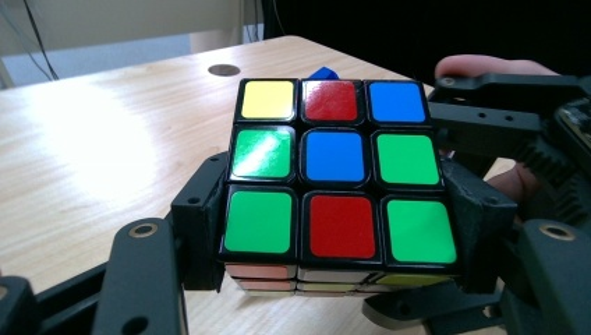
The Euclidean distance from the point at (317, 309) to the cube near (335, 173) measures 13.5 cm.
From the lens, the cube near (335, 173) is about 8.7 cm away.
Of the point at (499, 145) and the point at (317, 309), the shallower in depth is the point at (499, 145).
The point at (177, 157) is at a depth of 29.3 cm.
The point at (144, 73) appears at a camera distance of 43.2 cm.
